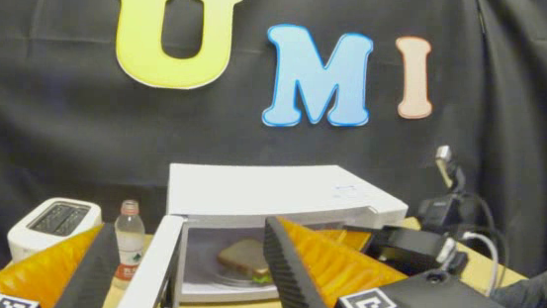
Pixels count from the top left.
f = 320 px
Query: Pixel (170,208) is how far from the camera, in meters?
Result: 0.469 metres.
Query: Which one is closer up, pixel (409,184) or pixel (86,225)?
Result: Pixel (86,225).
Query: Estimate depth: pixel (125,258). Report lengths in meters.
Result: 0.532 metres.
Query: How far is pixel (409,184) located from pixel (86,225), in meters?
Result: 1.060 metres.
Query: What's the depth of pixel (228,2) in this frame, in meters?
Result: 0.770 metres.
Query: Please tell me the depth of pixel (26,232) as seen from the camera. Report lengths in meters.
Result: 0.410 metres.
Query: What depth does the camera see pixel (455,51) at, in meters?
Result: 1.124 metres.
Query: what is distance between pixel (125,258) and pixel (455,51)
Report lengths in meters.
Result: 1.387 metres.
